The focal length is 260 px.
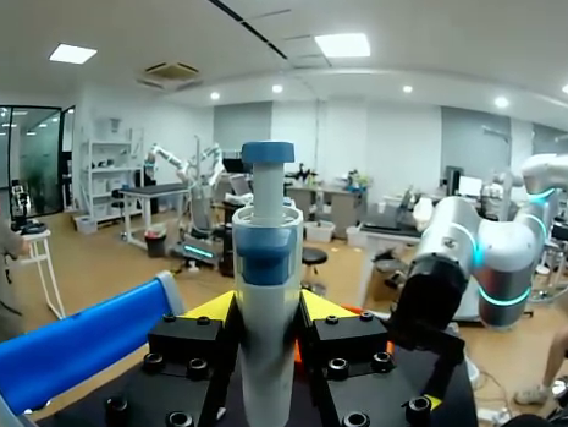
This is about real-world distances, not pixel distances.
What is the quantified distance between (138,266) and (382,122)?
4.809m

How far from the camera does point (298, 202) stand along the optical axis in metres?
4.071

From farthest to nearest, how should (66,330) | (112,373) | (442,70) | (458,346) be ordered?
(442,70)
(112,373)
(458,346)
(66,330)

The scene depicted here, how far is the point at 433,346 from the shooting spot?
0.738 ft

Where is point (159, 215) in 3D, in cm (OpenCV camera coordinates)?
(-244.0, 7.5, 470.0)

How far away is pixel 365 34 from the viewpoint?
2253 mm

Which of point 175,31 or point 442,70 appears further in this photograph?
point 442,70

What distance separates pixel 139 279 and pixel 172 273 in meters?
0.361

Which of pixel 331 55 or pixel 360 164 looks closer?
pixel 331 55

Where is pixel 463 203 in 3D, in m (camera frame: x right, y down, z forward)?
(0.315, -0.011, 0.376)

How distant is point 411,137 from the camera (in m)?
4.548

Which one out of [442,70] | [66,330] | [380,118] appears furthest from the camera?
[380,118]

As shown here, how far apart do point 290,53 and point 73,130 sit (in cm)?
398.4

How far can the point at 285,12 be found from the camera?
76.21 inches

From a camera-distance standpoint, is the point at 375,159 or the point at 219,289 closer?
the point at 219,289

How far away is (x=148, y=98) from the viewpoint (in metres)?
4.383

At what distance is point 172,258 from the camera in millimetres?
2814

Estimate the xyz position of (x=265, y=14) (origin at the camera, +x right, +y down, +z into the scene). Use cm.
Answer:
(-14.2, -190.7, 195.4)

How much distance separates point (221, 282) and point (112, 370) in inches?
55.35

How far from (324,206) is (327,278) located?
5.334 ft

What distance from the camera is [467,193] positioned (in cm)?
413.0

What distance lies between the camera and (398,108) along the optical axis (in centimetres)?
451.5

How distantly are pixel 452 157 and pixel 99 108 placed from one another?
6784mm
